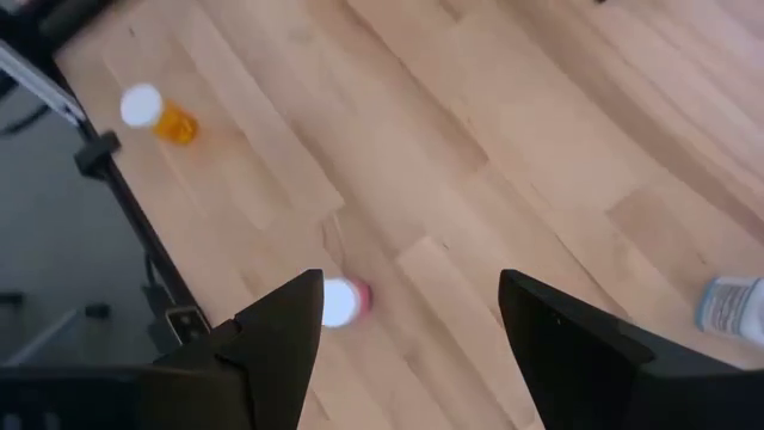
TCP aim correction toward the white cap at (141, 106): 25.2 cm to the left, 2.3 cm up.
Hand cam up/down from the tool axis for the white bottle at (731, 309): Down.
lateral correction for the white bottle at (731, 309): Right.
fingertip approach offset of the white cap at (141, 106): 30.8 cm.
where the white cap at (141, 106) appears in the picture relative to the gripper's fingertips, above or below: Above.
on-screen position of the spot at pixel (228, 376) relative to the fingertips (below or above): Below.
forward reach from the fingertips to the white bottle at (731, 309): 15.1 cm.
